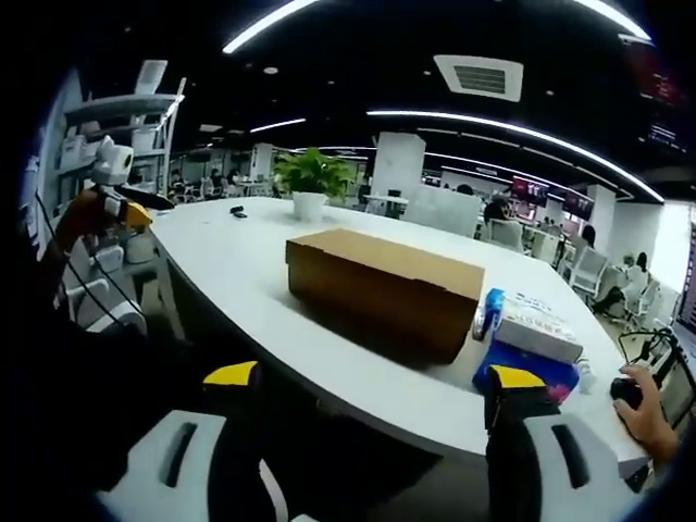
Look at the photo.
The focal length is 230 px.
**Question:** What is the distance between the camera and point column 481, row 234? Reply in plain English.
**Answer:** Maybe 2.50 m.

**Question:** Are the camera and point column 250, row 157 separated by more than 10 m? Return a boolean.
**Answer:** False

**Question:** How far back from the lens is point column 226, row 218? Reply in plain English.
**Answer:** Estimated at 0.90 m.

